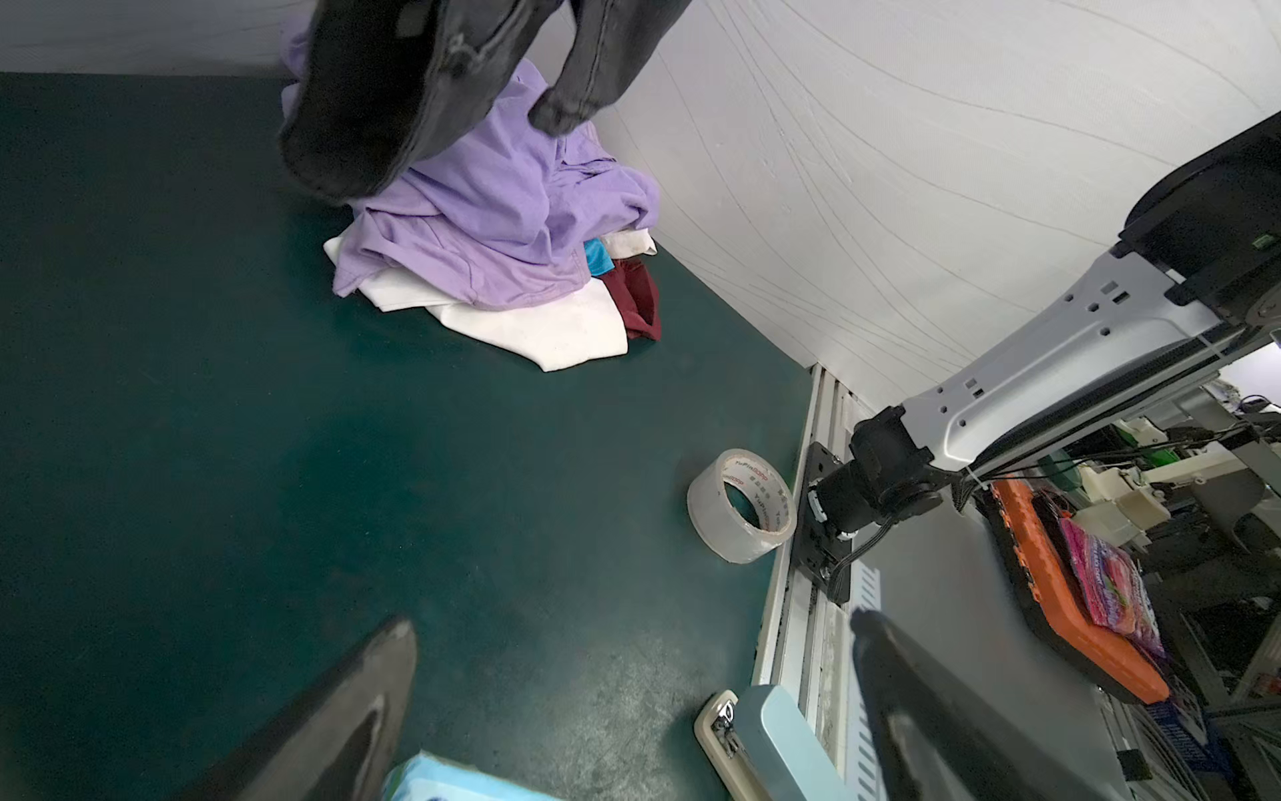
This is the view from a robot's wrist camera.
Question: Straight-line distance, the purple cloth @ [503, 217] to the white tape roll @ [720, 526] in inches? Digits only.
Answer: 12.6

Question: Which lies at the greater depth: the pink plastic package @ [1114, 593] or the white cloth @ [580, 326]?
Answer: pink plastic package

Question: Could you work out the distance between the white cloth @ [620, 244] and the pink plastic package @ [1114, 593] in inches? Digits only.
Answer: 33.0

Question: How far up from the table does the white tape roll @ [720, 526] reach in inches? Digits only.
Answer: 1.5

